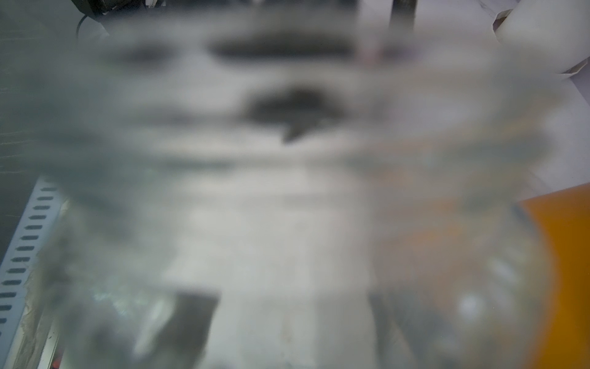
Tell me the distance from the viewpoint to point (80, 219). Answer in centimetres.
23.8 centimetres
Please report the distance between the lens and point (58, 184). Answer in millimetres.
250 millimetres
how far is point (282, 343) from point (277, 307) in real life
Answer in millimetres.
26 millimetres
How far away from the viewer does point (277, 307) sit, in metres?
0.190 metres
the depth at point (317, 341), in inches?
2.7 inches
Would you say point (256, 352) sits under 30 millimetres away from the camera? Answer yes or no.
No
